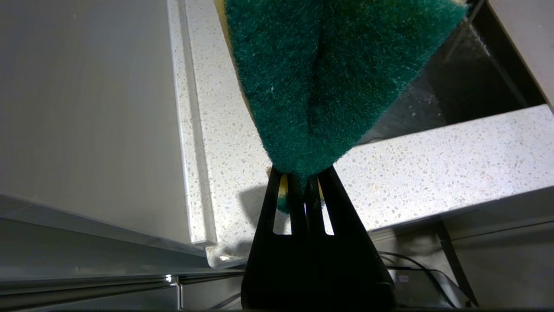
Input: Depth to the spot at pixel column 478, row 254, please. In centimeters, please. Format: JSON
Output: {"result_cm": 86.7}
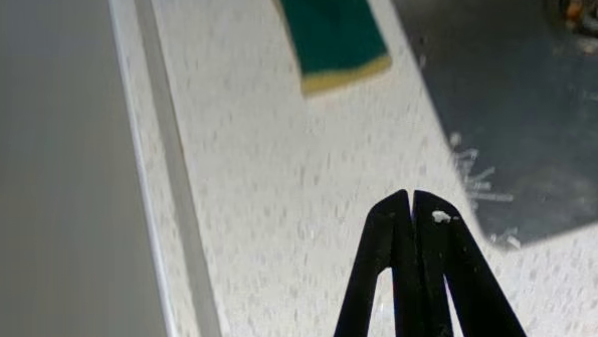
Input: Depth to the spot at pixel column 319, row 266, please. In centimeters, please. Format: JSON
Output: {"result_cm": 36.3}
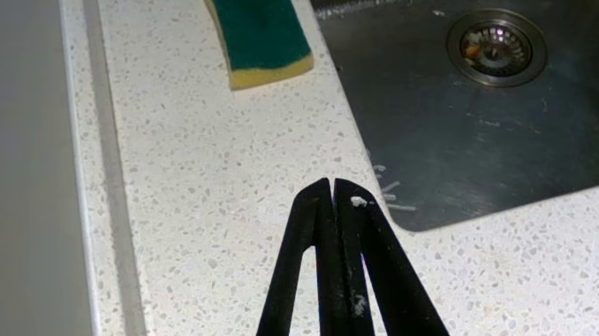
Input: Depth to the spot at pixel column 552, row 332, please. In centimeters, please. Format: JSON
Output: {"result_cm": 31.6}
